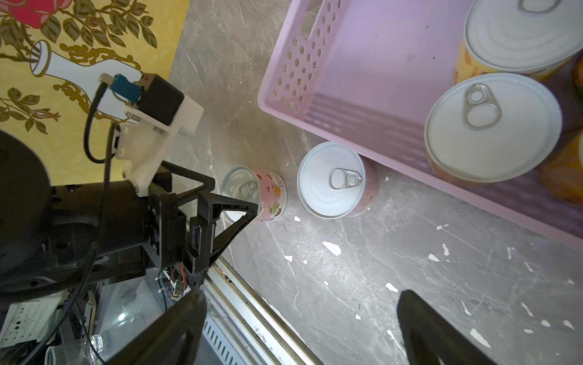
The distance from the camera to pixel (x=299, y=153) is 0.306m.
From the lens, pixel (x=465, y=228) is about 0.201m away.
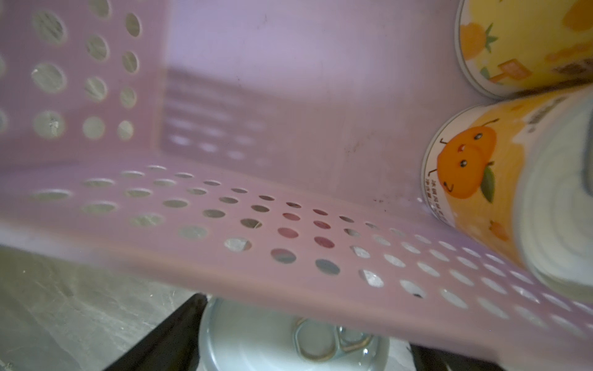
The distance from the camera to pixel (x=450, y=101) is 0.123m.
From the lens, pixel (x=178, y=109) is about 0.124m away.
